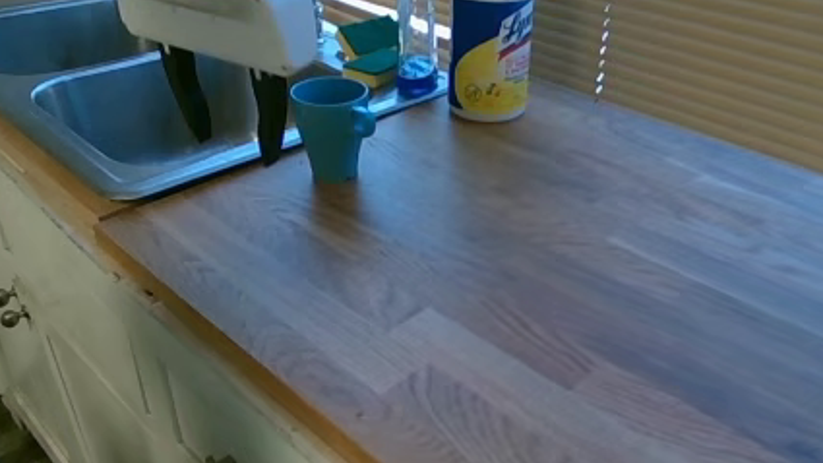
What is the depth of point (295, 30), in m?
0.57
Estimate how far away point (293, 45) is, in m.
0.57
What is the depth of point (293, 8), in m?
0.56
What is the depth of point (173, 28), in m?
0.63
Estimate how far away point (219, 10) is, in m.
0.59
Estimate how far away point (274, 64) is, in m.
0.58
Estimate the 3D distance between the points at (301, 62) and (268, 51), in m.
0.03
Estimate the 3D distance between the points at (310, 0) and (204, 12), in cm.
9.1
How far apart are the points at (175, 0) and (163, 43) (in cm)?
5.5
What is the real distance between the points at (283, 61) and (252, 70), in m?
0.05
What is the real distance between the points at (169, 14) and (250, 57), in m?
0.09
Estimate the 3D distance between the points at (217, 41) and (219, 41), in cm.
0.2
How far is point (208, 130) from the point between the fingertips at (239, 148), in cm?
4.1
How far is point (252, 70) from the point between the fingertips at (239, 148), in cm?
10.1
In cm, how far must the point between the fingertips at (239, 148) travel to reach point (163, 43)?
10.9
